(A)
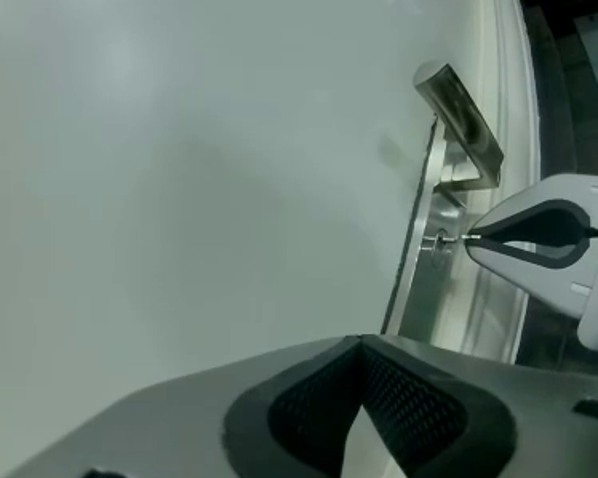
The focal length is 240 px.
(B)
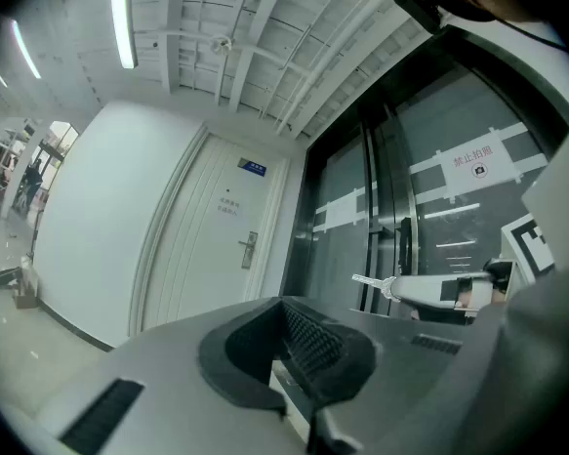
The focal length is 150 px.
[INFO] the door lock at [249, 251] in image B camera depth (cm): 124.7
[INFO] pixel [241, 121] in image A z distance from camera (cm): 12.6
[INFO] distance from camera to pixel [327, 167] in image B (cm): 139.6
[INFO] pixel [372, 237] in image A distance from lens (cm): 17.2
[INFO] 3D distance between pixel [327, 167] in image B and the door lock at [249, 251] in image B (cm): 111.2
